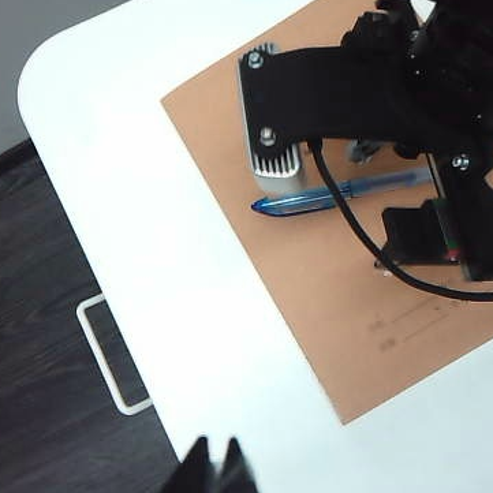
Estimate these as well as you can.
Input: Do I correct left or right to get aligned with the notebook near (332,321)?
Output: The answer is right.
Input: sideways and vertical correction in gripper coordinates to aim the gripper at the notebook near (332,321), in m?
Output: Shift 0.043 meters to the right and 0.170 meters down.
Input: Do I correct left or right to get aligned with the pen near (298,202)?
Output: The answer is right.
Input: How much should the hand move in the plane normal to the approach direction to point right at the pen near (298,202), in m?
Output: The in-plane displacement from the gripper axis to the pen near (298,202) amounts to 0.021 meters to the right and 0.108 meters down.
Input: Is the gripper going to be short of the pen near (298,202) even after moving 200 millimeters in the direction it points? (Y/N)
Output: Y
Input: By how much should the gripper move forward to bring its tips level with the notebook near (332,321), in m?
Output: Approximately 0.244 meters.
